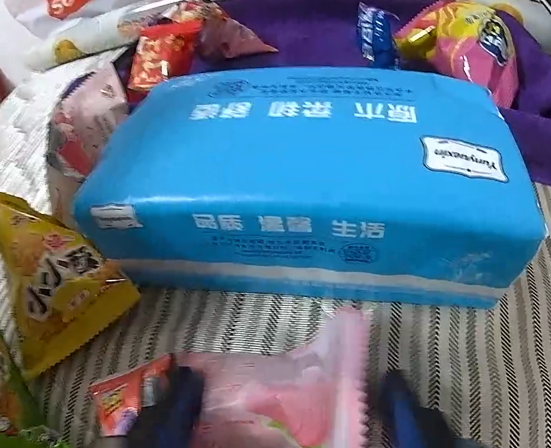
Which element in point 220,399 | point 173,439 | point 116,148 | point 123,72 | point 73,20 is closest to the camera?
point 173,439

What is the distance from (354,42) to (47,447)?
0.33 m

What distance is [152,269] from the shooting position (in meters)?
0.14

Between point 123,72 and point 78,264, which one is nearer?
point 78,264

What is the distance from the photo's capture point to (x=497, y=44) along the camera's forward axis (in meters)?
0.18

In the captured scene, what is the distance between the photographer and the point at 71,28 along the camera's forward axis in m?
0.37

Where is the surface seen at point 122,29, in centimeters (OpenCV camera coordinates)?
(-17.5, -23.1, 35.5)

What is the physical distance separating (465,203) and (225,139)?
0.08 m

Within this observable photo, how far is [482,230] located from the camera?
0.291ft

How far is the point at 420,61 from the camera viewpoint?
0.712 ft

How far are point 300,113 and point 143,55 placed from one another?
6.44 inches

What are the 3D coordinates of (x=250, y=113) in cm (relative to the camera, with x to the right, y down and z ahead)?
(-0.9, -3.9, 12.4)

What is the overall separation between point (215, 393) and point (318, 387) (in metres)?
0.03

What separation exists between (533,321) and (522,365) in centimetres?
2.1

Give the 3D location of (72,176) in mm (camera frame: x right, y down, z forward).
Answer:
(-101, -27, 162)

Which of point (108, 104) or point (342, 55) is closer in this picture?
point (108, 104)

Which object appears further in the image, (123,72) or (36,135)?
(36,135)

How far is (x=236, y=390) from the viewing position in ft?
0.32

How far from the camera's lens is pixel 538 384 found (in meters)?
0.10

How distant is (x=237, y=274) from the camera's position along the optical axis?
0.13 m

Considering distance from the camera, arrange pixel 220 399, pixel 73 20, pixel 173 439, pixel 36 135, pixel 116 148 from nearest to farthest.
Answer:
pixel 173 439 → pixel 220 399 → pixel 116 148 → pixel 36 135 → pixel 73 20

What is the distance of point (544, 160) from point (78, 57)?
502mm

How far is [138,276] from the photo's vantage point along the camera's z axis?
147 mm
